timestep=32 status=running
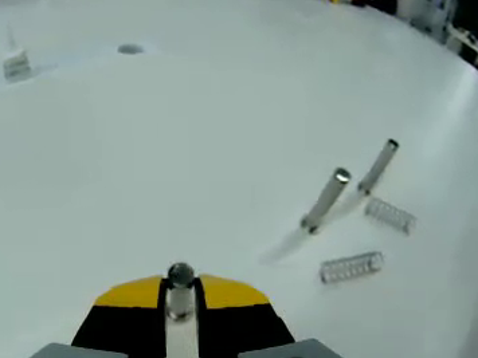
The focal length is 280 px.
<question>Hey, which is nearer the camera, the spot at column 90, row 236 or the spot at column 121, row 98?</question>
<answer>the spot at column 90, row 236</answer>
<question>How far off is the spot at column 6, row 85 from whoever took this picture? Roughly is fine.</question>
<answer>0.26 metres</answer>
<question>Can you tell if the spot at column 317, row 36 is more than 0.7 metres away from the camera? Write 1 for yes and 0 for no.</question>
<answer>0</answer>
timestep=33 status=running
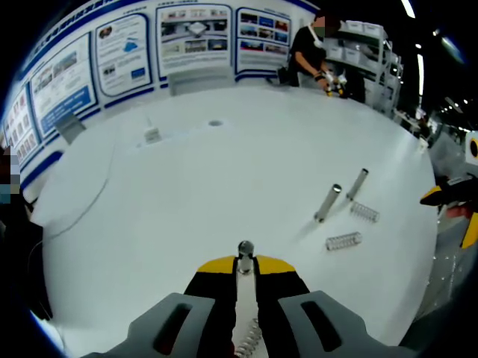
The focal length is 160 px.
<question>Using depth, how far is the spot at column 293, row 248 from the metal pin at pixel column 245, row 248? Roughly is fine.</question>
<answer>0.08 metres</answer>
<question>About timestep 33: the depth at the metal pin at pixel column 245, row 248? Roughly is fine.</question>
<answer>0.11 metres</answer>
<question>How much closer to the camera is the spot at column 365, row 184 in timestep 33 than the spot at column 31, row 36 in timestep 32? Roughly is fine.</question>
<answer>0.13 metres</answer>
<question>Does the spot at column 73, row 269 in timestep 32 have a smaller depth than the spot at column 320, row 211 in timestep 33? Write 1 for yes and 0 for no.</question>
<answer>1</answer>
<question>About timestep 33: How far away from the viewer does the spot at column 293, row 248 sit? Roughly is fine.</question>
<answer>0.16 metres</answer>
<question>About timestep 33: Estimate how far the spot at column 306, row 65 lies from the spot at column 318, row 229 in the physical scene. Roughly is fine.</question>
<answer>1.30 metres</answer>
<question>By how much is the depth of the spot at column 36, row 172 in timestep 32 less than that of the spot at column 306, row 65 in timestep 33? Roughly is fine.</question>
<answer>0.73 metres</answer>
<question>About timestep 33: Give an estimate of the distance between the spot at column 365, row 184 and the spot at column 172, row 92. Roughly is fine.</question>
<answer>0.98 metres</answer>
